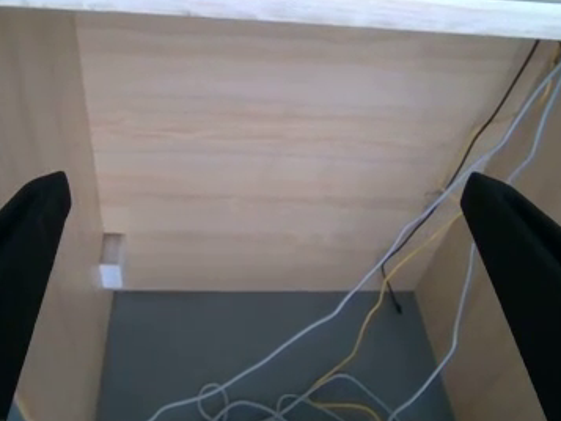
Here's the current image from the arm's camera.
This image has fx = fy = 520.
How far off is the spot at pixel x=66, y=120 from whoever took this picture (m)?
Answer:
Approximately 0.679 metres
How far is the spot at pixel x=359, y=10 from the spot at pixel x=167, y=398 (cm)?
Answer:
Approximately 99.9 centimetres
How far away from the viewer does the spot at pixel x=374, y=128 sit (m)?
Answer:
Approximately 0.938 metres
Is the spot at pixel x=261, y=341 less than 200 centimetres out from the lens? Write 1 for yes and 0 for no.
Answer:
1
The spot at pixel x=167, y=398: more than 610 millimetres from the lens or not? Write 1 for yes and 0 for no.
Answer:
1
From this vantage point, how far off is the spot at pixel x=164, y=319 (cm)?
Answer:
Approximately 115.2 centimetres
